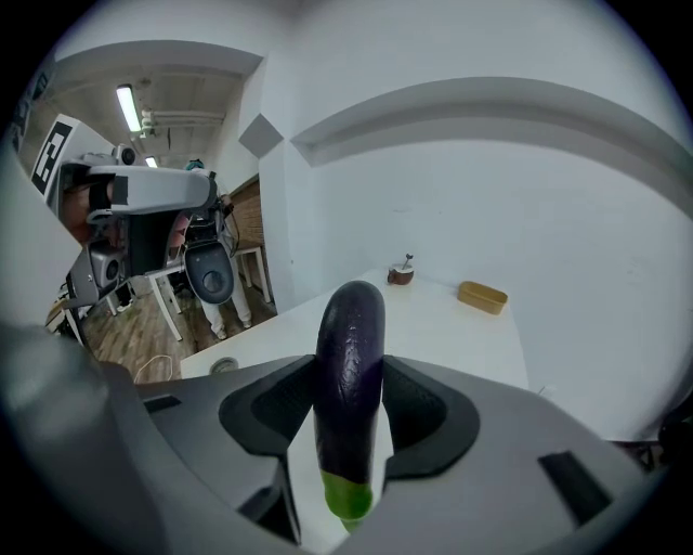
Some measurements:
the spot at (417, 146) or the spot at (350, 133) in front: The spot at (417, 146)
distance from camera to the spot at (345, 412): 8.0 centimetres
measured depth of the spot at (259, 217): 168.2 centimetres
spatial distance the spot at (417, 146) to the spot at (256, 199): 178.2 centimetres
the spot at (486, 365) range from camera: 25.7 centimetres
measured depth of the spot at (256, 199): 164.0 centimetres
